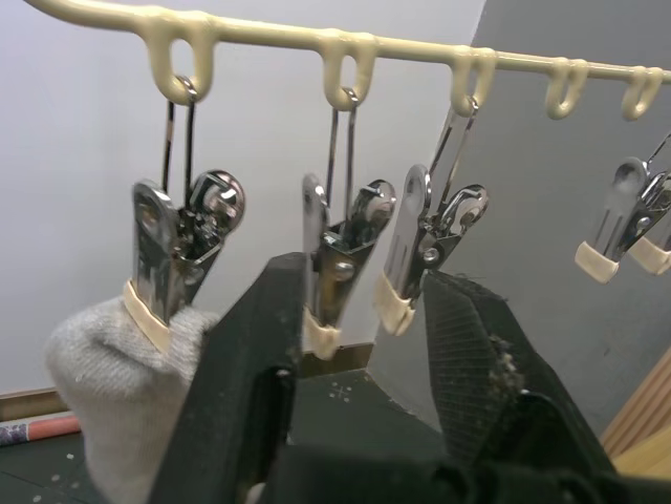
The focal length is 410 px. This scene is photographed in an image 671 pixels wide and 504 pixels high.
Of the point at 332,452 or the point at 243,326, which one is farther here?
the point at 243,326

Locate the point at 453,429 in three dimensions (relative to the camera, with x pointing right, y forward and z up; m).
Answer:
(0.023, 0.077, -0.033)

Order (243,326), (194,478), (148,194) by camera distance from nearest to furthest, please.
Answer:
(194,478), (243,326), (148,194)

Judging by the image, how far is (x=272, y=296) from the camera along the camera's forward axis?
0.08 meters

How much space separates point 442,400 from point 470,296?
0.072 feet

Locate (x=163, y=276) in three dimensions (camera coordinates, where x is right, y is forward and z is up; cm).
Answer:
(-5.8, 14.0, -0.8)

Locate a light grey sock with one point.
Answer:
[99,389]

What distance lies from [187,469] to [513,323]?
0.06 m

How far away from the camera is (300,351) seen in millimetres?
69

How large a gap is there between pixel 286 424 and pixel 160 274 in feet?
0.30

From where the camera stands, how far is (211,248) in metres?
0.14

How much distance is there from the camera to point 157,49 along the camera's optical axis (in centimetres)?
13.1

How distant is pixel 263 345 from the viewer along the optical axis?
0.219 ft

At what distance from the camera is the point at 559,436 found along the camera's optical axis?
0.06 m

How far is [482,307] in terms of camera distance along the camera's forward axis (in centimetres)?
7.9

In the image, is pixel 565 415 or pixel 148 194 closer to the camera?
pixel 565 415

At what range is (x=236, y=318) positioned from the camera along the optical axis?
74mm
